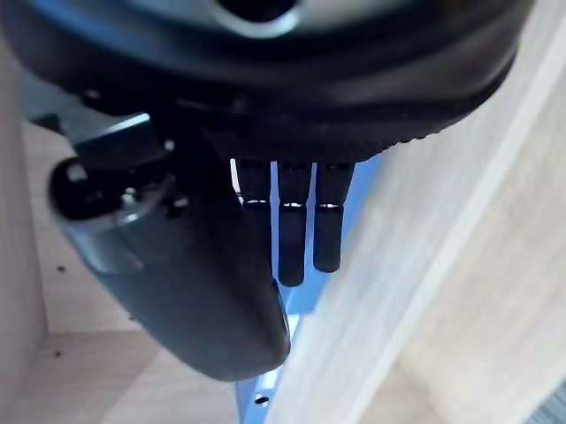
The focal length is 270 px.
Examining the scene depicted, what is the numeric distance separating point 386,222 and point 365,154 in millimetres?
166

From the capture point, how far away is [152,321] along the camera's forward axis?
0.213 ft

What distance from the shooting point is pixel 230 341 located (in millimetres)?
78

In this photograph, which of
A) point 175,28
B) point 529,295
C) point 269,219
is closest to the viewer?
point 175,28

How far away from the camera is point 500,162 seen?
157mm

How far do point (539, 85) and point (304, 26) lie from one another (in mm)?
170

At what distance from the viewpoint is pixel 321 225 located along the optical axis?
0.142m

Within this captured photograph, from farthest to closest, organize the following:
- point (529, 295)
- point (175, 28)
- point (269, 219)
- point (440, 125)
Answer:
point (529, 295), point (269, 219), point (440, 125), point (175, 28)

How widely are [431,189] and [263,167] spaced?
0.426ft

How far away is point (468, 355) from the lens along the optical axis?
531 millimetres

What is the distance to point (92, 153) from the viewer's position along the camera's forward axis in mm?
45

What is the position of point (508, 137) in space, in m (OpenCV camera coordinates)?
(0.123, -0.043, 0.149)

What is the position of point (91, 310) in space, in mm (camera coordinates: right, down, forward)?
(-360, 177, 488)

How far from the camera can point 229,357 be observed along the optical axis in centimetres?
8.3

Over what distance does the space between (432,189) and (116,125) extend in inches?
7.64

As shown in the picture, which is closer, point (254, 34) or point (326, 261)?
point (254, 34)

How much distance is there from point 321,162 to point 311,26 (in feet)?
0.140

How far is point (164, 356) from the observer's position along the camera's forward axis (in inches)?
19.38

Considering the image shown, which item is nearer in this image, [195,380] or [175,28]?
[175,28]

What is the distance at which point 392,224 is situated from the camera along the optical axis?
22.3 cm

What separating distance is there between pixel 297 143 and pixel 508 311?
0.592m

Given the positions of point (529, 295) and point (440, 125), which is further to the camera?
point (529, 295)

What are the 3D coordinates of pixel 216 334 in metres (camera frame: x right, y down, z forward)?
(-0.020, 0.033, 0.073)
